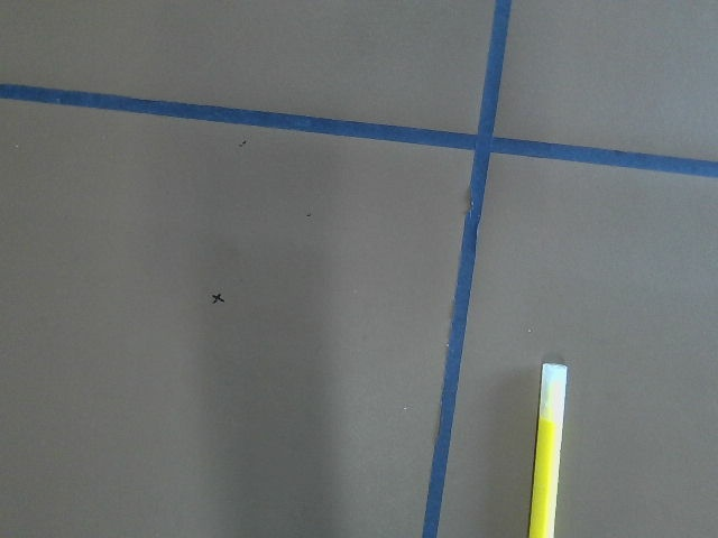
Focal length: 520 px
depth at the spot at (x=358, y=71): 34.2 cm
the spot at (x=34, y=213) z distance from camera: 35.8 cm
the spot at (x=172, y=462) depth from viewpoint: 36.7 cm
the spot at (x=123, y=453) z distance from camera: 36.7 cm
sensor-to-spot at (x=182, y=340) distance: 36.1 cm
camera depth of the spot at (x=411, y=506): 36.2 cm
